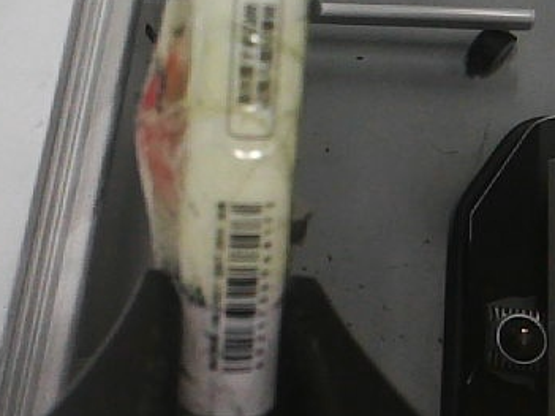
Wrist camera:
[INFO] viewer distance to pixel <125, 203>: 22 centimeters
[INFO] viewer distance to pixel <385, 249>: 107 centimeters
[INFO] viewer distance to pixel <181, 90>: 10 centimeters
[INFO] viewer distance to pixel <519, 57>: 110 centimeters
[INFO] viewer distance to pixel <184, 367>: 10 centimeters
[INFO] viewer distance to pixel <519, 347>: 88 centimeters
